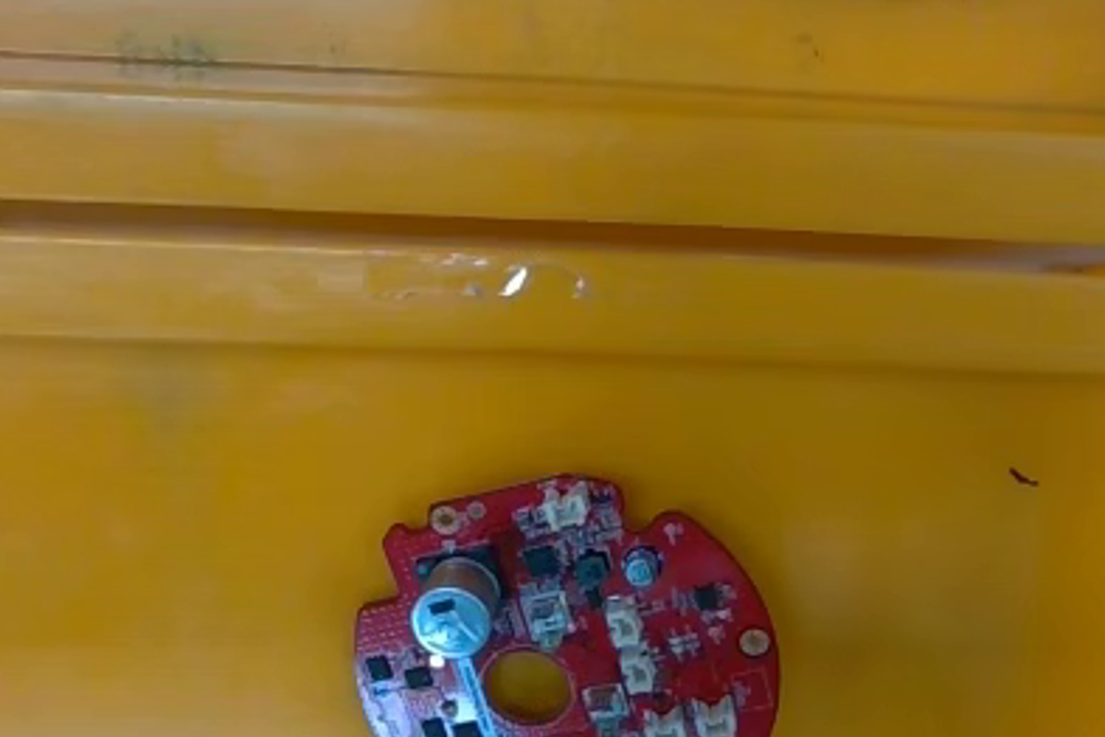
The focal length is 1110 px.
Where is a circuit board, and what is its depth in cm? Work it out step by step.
Position in the image: (664, 659)
Edge pixels: (355, 665), (777, 665)
Size in pixels = 777 − 355 = 422 px
Actual size ≈ 9.1 cm
Distance from the camera = focal length × actual size / size in pixels = 1110 × 9.1 / 422 = 23.9 cm
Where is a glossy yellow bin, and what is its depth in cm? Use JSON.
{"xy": [276, 108], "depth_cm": 14.7}
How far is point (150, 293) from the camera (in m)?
0.154
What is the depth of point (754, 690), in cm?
23.7
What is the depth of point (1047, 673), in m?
0.259
